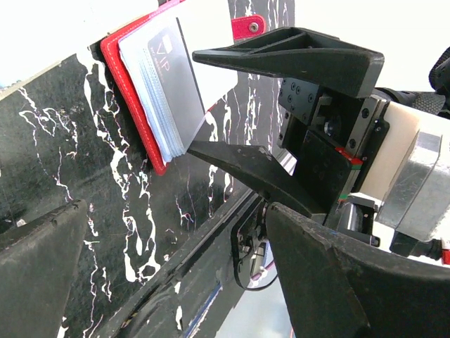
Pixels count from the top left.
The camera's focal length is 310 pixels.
**Question:** Can you say whether the gripper must move left to come in line with the red card holder seen at (110,44), which is not moving?
**Answer:** Yep.

**Question:** Straight-line check: does the grey credit card lie within 20 cm of the fingertips?
**Answer:** Yep.

